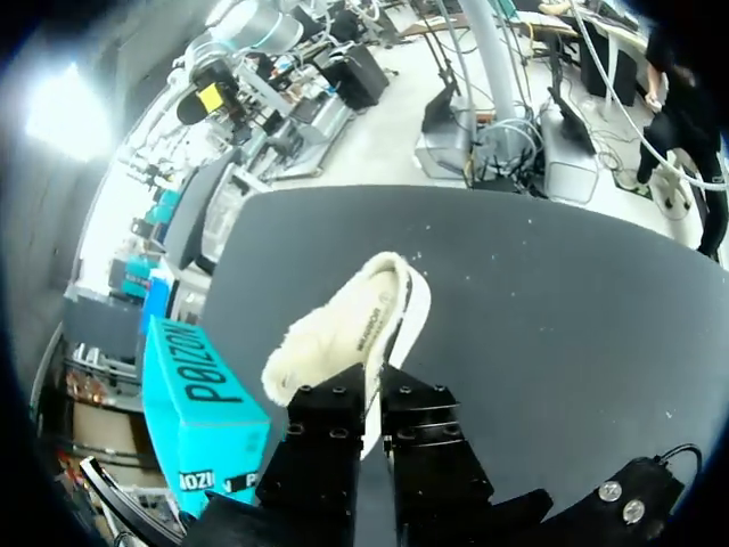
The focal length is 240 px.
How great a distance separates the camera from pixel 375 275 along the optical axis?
0.829 ft

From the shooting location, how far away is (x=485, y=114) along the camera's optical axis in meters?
0.894

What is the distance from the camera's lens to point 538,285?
0.202 meters

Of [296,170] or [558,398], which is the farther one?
[296,170]

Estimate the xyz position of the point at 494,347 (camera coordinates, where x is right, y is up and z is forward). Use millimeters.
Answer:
(121, -65, 208)

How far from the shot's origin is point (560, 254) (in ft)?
0.644

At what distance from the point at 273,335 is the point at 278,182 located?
204.8 cm

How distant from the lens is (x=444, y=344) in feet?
0.770

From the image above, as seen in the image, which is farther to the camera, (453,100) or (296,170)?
(296,170)

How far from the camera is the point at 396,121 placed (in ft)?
5.013

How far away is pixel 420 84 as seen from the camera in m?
1.584

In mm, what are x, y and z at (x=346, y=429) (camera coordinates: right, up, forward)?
(-8, -51, 72)

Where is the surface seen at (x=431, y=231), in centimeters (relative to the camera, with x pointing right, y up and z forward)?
(7.2, 5.9, 28.2)

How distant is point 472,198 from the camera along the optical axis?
0.268 meters

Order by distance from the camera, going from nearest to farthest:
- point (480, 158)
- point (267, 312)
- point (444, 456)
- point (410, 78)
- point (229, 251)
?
point (444, 456) < point (267, 312) < point (229, 251) < point (480, 158) < point (410, 78)

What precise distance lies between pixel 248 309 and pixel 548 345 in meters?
0.477

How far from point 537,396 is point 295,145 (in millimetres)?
2440

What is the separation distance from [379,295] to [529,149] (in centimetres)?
97.2

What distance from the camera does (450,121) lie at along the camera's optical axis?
85.1cm

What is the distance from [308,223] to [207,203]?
92.6 centimetres

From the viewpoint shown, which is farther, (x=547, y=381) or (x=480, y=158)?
(x=480, y=158)

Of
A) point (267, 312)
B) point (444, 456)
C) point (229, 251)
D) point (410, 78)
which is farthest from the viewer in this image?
point (410, 78)

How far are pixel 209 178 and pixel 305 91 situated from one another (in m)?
1.507
